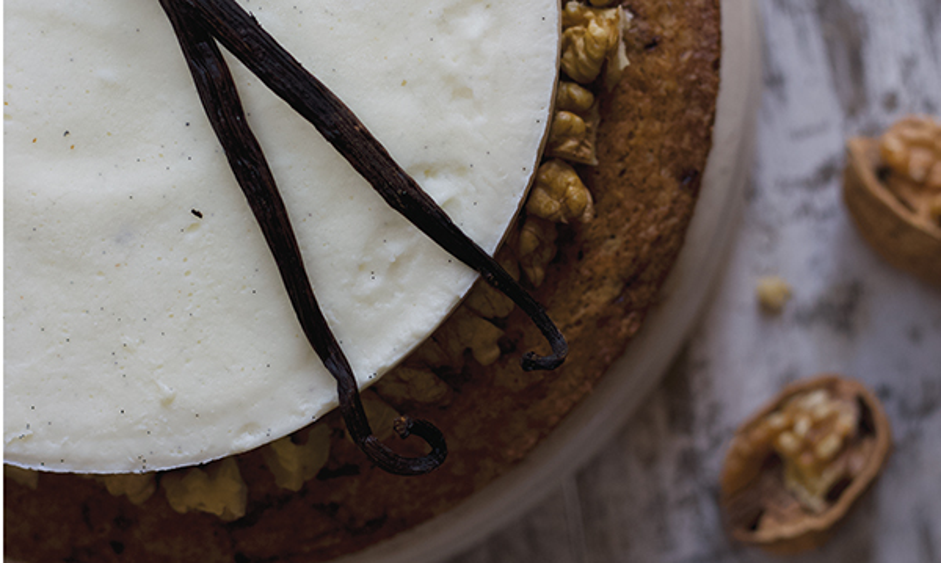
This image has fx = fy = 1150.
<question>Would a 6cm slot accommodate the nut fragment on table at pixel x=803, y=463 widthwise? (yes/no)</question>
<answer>yes</answer>
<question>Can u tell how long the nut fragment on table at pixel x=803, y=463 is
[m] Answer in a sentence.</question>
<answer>A ruler laid along the nut fragment on table at pixel x=803, y=463 would read about 0.040m.</answer>
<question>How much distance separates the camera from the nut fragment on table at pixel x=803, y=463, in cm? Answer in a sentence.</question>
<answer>From the viewpoint of this photo, the nut fragment on table at pixel x=803, y=463 is 22.9cm away.</answer>
